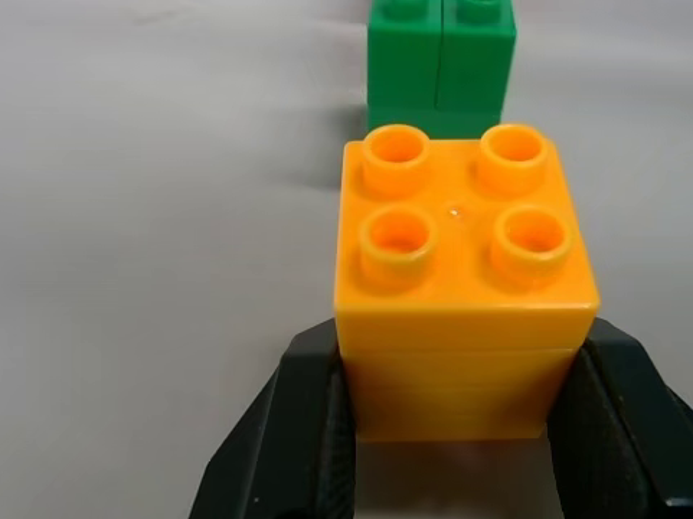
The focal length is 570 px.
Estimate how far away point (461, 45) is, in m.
0.12
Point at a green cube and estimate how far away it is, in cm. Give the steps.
Pixel: (479, 29)
Opposite edges: (442, 32), (514, 36)
Size in pixels = sqrt((514 - 442)^2 + (36 - 32)^2) = 72 px
True size ≈ 1.5 cm
Depth = focal length * true size / size in pixels = 570 * 1.5 / 72 = 11.9 cm
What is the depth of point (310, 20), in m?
0.18
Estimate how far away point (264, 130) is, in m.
0.14
